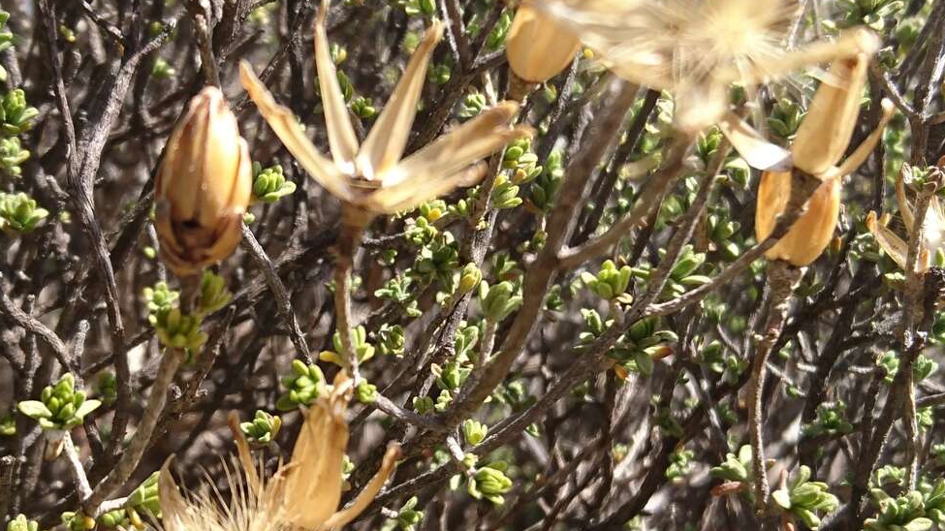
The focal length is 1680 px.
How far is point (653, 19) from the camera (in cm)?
11.5
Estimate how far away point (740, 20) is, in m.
0.113
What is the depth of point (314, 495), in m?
0.137
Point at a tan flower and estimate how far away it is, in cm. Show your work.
Location: (712, 26)
Opposite edges: (590, 46), (864, 30)
Apparent size = √((864 - 590)² + (46 - 30)²) = 274 px
True size ≈ 1.9 cm
Depth = focal length · true size / apparent size = 1680 · 1.9 / 274 = 11.6 cm
